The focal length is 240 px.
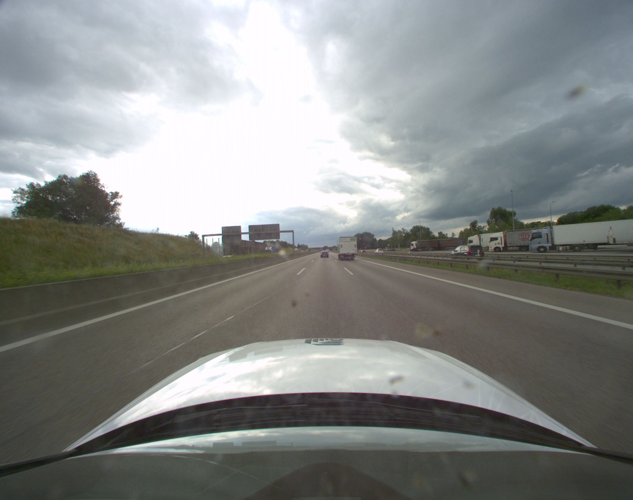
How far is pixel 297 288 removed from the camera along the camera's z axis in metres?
9.65

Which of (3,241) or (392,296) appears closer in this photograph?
(392,296)

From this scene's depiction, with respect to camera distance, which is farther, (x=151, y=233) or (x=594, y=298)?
(x=151, y=233)

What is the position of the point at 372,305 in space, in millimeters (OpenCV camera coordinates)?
(1390, 1502, 6353)

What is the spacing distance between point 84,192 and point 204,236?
40.1 metres

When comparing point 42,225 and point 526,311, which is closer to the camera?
point 526,311

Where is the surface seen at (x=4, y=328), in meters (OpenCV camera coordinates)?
(-5.96, 1.47, 4.45)

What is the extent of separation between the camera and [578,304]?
6044mm

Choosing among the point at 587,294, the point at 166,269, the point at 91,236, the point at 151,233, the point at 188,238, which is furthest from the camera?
the point at 188,238

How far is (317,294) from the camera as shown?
321 inches

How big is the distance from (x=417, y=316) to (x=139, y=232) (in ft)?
232

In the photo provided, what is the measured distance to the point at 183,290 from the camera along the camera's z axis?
9963mm

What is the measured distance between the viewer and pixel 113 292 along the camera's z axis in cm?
688

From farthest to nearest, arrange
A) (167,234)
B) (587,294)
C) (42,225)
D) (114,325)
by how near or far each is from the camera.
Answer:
(167,234) → (42,225) → (587,294) → (114,325)

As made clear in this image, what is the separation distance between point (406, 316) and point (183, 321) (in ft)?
16.3

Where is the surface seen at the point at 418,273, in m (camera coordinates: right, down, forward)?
(6.00, 1.48, 14.52)

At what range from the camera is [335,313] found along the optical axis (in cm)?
569

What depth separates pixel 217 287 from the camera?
10.2m

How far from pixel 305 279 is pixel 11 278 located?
956 centimetres

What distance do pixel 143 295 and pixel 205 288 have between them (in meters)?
2.45

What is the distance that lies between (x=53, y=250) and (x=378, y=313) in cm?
4730

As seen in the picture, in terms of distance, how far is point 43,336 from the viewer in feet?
15.0

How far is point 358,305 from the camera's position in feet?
20.9
